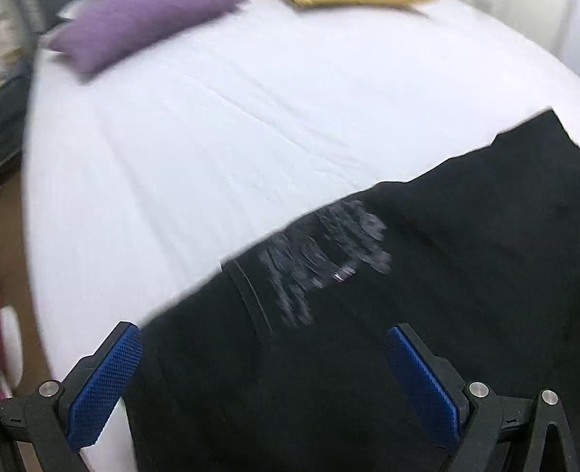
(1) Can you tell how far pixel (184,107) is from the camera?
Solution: 393 mm
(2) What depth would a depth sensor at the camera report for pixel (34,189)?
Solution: 310 mm
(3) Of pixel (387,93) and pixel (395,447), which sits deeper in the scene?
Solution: pixel (387,93)
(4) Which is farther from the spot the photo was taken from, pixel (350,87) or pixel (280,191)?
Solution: pixel (350,87)
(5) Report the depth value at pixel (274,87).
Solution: 421 mm
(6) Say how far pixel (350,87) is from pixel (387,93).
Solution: 62 mm
